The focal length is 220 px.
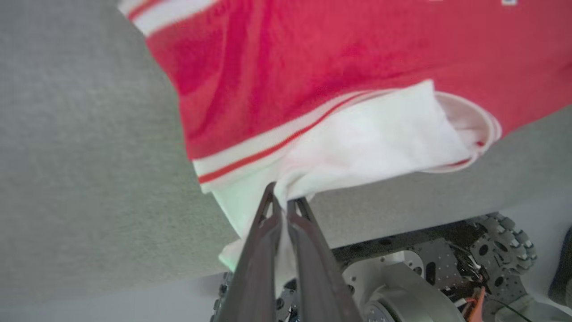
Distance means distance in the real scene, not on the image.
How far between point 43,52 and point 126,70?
0.145 ft

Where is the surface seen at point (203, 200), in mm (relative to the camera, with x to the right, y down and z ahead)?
(-52, 29, 138)

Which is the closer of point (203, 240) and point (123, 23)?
point (123, 23)

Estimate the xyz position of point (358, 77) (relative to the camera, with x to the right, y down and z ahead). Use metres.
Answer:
(0.040, -0.043, 0.123)

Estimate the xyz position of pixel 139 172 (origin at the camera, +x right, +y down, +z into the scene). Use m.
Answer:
(-0.086, 0.011, 0.128)

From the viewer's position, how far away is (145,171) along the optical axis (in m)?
0.128

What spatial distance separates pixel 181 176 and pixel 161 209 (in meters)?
0.027

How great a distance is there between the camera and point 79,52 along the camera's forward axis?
4.23 inches

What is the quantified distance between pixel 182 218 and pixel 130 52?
0.099 meters

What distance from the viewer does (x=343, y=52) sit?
0.115 metres

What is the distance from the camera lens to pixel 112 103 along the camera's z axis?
0.115 meters

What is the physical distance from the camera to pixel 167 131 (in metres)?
0.122

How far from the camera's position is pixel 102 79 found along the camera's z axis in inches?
4.38

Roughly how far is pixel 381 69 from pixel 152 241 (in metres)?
0.178

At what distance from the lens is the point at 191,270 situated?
0.515 ft

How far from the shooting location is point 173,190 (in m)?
0.133

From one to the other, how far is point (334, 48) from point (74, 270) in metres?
0.221

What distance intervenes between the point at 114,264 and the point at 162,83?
0.129 m

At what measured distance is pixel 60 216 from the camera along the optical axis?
132mm

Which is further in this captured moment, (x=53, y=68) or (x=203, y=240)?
(x=203, y=240)
